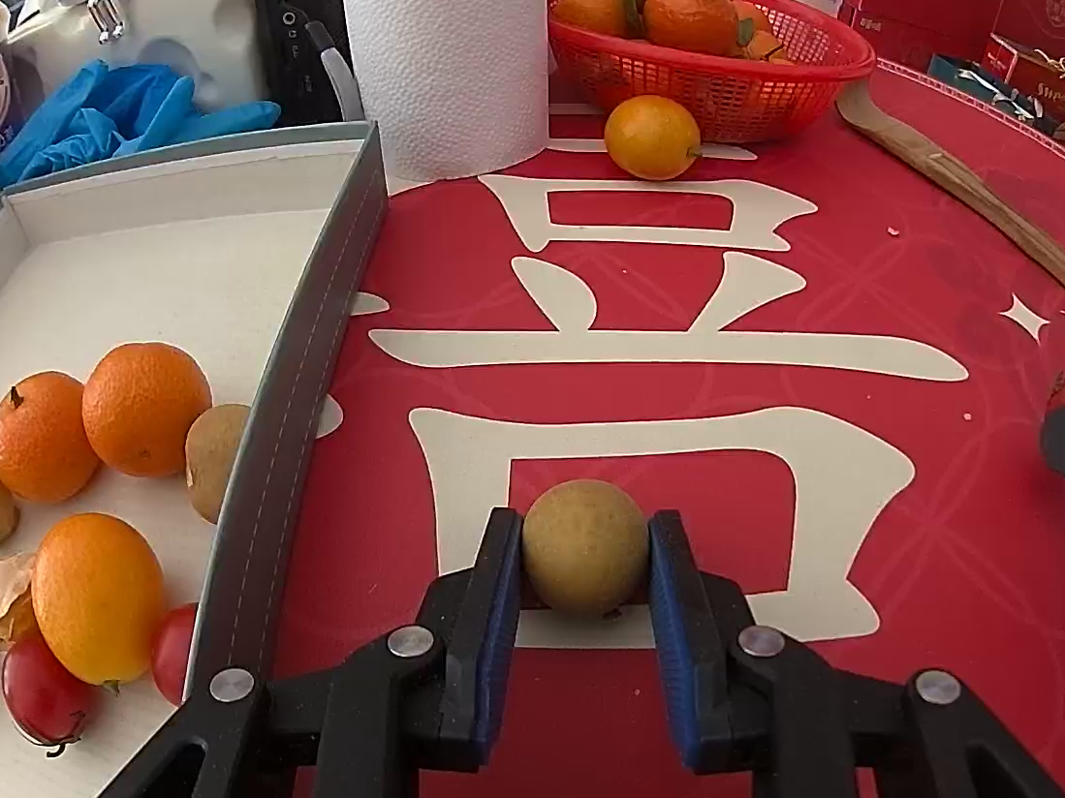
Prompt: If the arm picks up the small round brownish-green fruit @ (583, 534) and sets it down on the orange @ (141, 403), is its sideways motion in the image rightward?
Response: no

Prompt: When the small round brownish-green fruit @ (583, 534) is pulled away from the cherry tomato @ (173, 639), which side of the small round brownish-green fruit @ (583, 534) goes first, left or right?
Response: right

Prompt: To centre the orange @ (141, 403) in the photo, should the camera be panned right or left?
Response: left

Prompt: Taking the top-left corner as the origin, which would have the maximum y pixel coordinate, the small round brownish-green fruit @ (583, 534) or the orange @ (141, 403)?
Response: the small round brownish-green fruit

